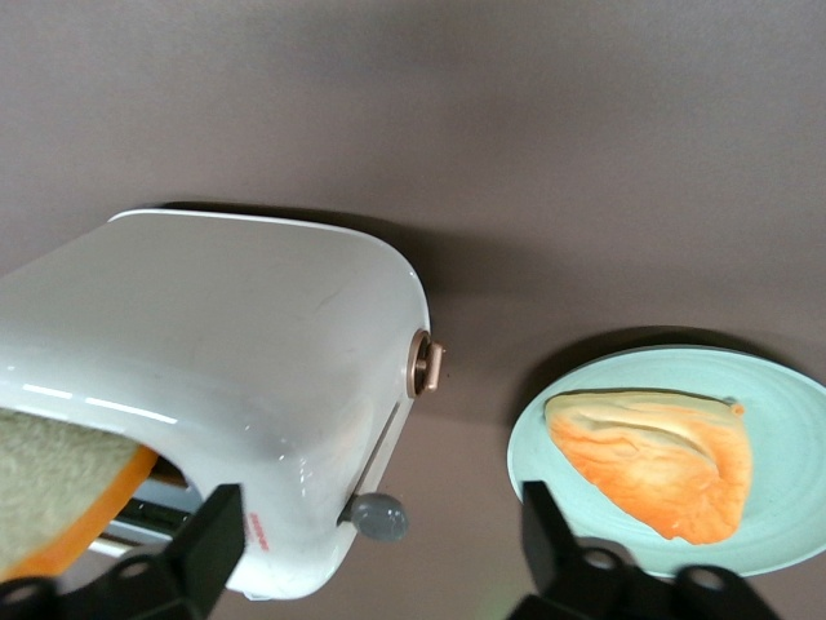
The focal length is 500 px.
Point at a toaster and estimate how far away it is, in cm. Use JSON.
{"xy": [220, 349], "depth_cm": 19.1}
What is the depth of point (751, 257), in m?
0.25
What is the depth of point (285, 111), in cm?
27.1
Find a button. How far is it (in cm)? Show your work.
Pixel: (381, 517)
Edges: (350, 502), (406, 531)
Size in the image = sqrt((406 - 350)^2 + (531 - 502)^2) = 63 px
True size ≈ 2.5 cm
Depth = focal length * true size / size in the image = 500 * 2.5 / 63 = 19.8 cm
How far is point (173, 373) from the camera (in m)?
0.18
